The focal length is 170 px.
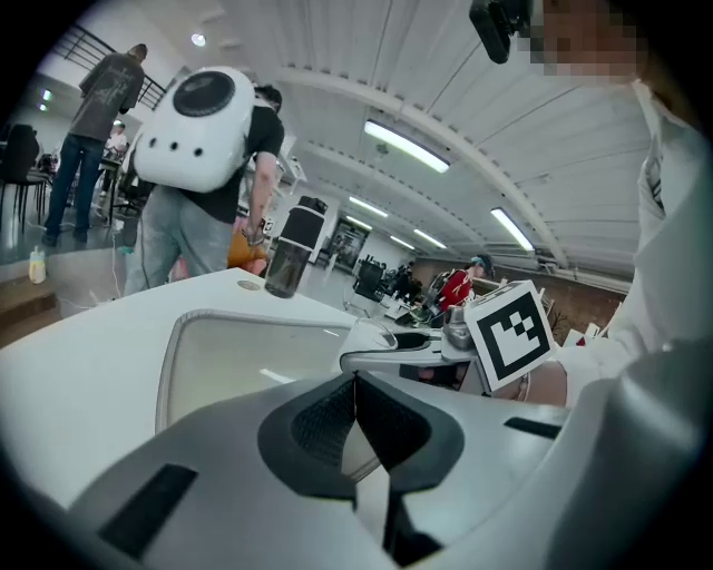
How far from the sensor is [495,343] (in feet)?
0.330

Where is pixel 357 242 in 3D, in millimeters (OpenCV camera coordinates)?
(27, -1182, 4441)

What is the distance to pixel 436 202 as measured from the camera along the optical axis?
3.450m

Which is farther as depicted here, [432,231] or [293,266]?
[432,231]

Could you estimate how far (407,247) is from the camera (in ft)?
14.872

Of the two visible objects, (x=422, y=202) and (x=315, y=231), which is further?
(x=422, y=202)

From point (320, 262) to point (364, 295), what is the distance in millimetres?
2026

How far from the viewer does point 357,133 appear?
7.526 ft

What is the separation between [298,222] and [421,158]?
2.348m

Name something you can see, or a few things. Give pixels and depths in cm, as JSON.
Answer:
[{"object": "dish", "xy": [224, 357], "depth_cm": 15.8}]

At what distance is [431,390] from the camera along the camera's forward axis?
0.238 ft

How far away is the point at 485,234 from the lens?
3.538 metres

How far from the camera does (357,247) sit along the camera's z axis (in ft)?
14.646

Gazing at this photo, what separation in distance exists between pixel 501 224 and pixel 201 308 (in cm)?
434.0

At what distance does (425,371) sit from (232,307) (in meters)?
0.307

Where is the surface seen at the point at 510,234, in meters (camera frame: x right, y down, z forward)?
(3.374, -1.131, 2.833)

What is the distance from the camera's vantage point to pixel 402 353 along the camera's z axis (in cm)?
14.7

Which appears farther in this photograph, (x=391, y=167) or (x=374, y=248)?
(x=374, y=248)
